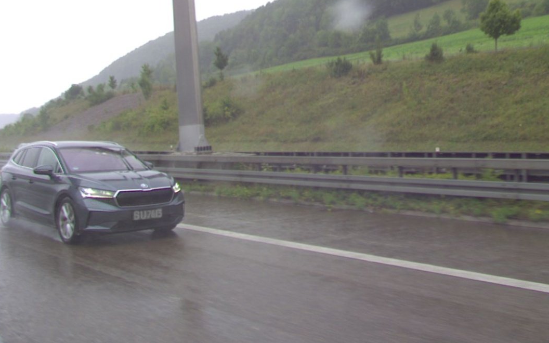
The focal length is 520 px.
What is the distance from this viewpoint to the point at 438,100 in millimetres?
41710

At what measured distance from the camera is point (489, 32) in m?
45.2

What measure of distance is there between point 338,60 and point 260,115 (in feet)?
35.8

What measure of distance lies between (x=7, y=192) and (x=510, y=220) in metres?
9.49

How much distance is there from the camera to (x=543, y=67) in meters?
38.3

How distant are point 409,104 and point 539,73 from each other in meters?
10.2

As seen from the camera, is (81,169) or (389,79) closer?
(81,169)

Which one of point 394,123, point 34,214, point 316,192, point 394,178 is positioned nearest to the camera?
point 34,214

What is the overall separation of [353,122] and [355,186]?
3351 centimetres

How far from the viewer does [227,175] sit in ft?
50.7

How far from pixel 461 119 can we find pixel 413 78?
12283mm

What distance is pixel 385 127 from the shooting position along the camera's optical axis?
134 feet

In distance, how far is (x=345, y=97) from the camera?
2043 inches

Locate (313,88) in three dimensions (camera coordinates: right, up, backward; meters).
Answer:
(4.49, 9.16, -58.51)

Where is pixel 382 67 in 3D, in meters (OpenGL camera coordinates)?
(11.96, 11.20, -56.05)

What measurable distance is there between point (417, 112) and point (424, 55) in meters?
12.2

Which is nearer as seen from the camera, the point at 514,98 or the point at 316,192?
the point at 316,192

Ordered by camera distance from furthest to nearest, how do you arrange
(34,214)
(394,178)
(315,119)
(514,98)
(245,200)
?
(315,119), (514,98), (245,200), (394,178), (34,214)

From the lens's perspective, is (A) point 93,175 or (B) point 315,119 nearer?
(A) point 93,175

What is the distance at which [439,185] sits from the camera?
410 inches

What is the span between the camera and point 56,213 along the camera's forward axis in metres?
10.3

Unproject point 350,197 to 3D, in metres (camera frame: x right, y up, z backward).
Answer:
(1.79, -0.58, -12.10)

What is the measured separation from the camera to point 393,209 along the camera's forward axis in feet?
36.4
